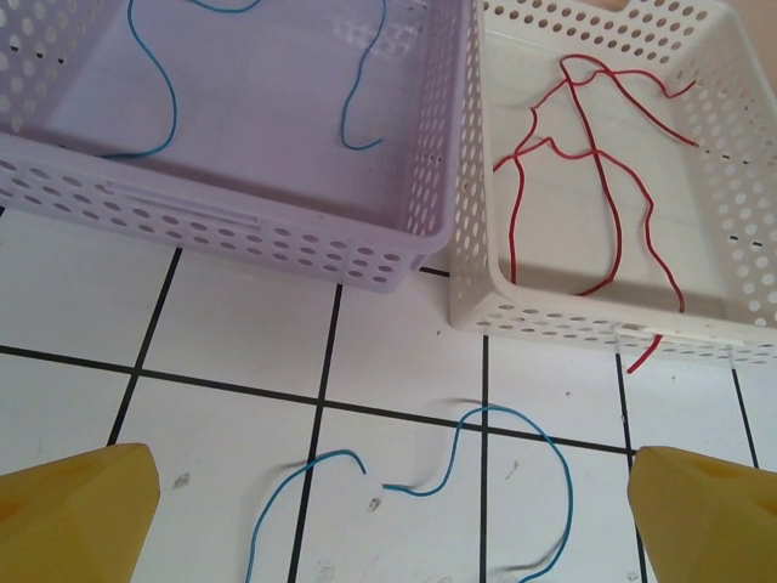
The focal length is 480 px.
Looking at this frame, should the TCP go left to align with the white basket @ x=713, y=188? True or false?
false
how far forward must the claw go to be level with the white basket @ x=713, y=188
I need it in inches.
roughly 13.4 in
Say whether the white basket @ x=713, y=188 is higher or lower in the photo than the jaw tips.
higher
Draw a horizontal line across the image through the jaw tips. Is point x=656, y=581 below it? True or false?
true
